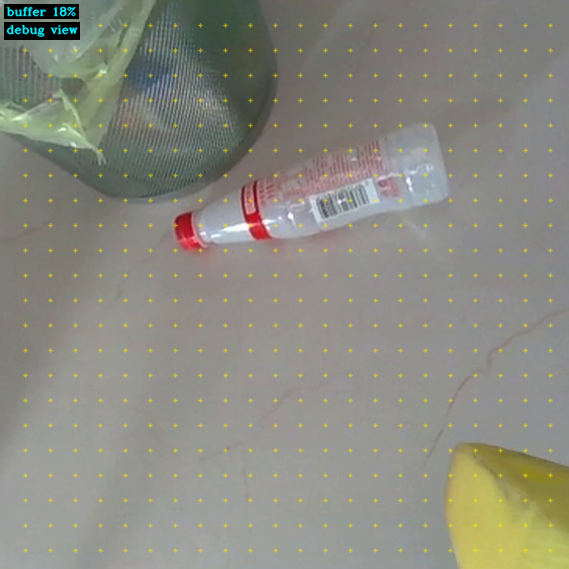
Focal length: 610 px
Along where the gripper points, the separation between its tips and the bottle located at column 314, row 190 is 0.332 m.
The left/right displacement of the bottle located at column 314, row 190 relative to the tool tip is 0.068 m to the right.
